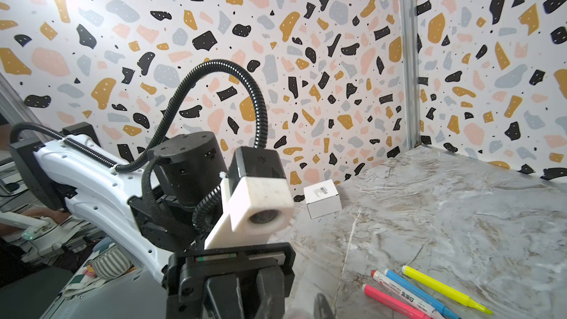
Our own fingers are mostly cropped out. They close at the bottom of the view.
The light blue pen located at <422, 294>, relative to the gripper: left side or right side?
Right for the light blue pen located at <422, 294>.
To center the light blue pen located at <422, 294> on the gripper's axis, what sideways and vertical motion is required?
Shift 20.3 cm to the right and 21.0 cm down.
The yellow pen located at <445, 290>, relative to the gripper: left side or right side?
Right for the yellow pen located at <445, 290>.
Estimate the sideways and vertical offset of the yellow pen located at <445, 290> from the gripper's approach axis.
The sideways and vertical offset from the gripper's axis to the yellow pen located at <445, 290> is 23.7 cm to the right and 20.2 cm down.
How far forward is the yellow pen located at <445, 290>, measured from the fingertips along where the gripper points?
I'd say 17.1 cm.
